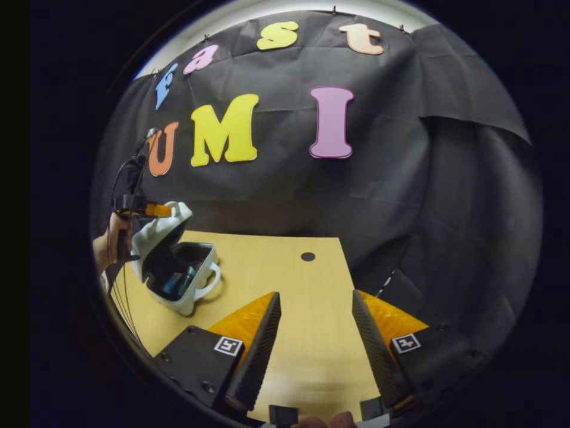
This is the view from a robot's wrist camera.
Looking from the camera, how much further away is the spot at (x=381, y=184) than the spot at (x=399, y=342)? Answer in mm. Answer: I'd say 680 millimetres.
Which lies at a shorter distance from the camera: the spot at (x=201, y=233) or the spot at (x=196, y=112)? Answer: Should be the spot at (x=196, y=112).
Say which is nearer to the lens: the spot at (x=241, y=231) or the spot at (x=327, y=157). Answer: The closer one is the spot at (x=327, y=157).
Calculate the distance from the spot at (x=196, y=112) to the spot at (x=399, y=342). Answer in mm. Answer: Approximately 967 millimetres.
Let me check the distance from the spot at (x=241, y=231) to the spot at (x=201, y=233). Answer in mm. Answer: Around 218 millimetres, point to point.
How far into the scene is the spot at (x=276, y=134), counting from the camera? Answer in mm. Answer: About 708 millimetres from the camera.
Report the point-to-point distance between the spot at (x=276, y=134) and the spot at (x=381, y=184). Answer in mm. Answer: About 483 millimetres.
